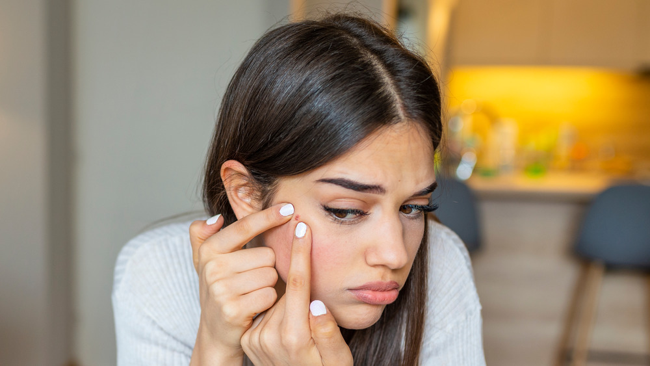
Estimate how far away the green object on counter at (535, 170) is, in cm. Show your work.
Edges: (524, 169), (546, 169)
True span ~ 12.4 cm
Span in pixels = 546 - 524 = 22 px
Focal length ~ 580 px
Depth = focal length * true span / span in pixels = 580 * 12.4 / 22 = 326.9 cm
